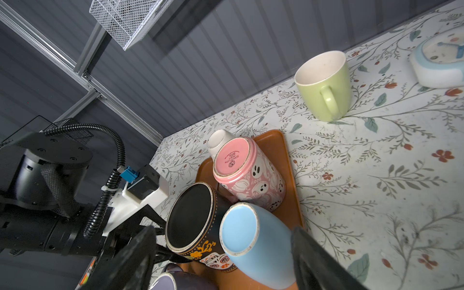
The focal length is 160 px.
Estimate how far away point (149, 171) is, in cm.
21.5
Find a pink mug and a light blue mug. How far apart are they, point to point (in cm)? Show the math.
Pink mug: pixel (245, 172), depth ≈ 23.2 cm
Light blue mug: pixel (255, 236), depth ≈ 17.8 cm
Offset across the image ≈ 5.5 cm
Depth offset = 23.2 - 17.8 = 5.4 cm
Distance = √(offset across the image² + depth offset²) = √(5.5² + 5.4²) = 7.7 cm
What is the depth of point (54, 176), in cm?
17.1
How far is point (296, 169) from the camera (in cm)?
31.5
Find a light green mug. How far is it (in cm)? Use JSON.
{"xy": [332, 80], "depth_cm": 26.0}
